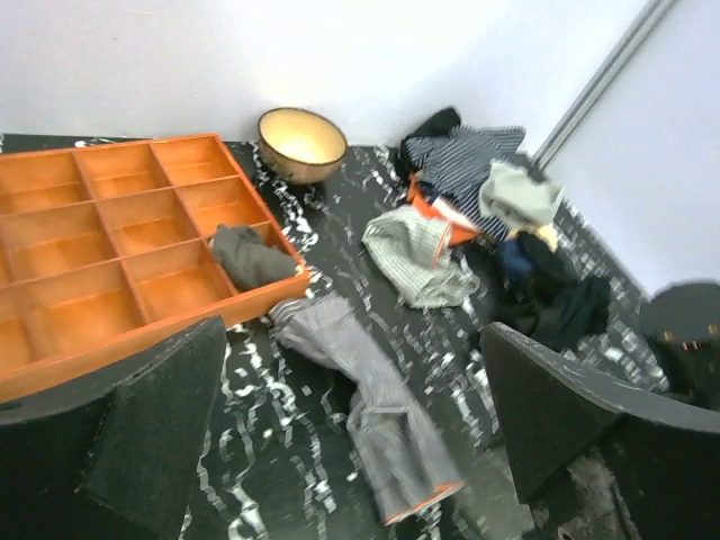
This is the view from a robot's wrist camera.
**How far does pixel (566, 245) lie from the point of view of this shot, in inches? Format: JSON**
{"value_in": 30.5}

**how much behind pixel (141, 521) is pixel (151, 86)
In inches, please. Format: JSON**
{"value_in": 18.3}

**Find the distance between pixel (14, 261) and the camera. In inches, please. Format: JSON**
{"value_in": 16.5}

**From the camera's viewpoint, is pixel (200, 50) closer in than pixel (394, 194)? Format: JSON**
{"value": true}

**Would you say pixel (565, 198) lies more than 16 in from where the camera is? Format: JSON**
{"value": true}

